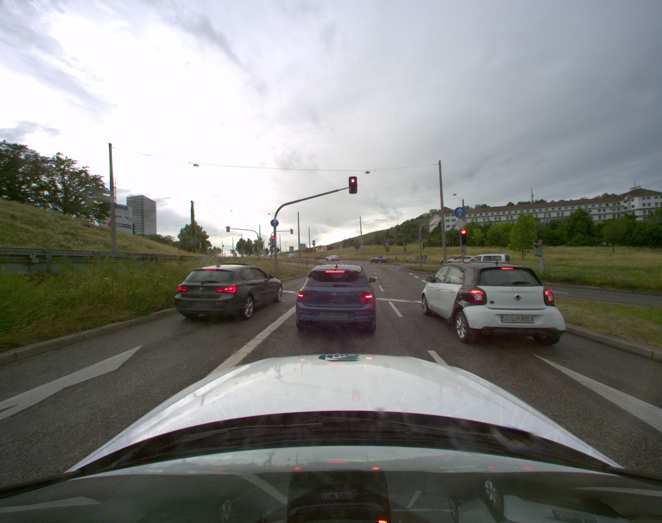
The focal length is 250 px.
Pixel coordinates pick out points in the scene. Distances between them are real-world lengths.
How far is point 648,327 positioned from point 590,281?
1297cm

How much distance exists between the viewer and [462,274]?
199 inches

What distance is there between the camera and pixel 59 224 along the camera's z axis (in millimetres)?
25961

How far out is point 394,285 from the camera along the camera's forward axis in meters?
15.4

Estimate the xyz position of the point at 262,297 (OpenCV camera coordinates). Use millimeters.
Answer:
(-2254, 1150, 7610)

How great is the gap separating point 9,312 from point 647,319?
1368 cm

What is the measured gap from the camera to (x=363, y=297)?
4959mm

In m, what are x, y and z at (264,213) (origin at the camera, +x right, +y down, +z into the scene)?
(-5.21, -3.33, 18.09)

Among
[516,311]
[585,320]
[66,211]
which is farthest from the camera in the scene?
[66,211]

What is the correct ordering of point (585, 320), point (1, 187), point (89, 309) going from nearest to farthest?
point (89, 309) < point (585, 320) < point (1, 187)

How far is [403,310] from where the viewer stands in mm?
7522

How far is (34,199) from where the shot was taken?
1369 inches

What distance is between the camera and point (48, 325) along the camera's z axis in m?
4.58

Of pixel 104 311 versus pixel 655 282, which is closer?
pixel 104 311

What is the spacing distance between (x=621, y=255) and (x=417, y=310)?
1889 inches

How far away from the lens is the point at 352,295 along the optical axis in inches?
195

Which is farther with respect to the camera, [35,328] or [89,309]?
[89,309]

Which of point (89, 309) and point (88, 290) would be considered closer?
point (89, 309)

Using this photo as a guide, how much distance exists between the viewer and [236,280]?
6.36 meters

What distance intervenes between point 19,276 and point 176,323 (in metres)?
2.95

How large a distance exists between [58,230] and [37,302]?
95.0ft

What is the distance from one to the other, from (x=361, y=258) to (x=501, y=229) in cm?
4015

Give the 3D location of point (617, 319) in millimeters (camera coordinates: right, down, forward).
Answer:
(6682, 1388, 5861)
